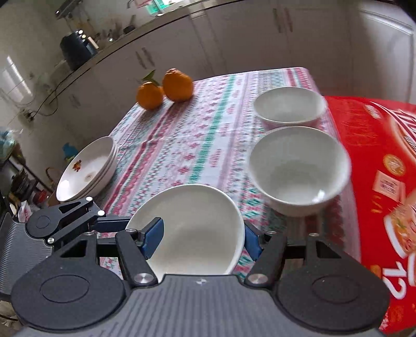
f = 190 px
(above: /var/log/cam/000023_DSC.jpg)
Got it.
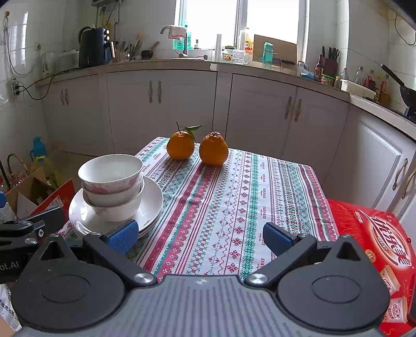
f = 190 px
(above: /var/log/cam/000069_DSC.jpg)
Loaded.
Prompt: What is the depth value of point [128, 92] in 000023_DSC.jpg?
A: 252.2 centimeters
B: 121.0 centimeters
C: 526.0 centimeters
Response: B

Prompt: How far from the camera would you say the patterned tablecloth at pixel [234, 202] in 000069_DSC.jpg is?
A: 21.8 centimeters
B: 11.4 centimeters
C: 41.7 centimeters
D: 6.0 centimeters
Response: C

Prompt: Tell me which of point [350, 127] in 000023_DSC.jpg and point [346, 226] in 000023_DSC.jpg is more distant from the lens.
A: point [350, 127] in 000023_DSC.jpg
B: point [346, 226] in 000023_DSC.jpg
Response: A

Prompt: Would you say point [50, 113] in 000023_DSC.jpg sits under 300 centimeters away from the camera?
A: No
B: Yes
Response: B

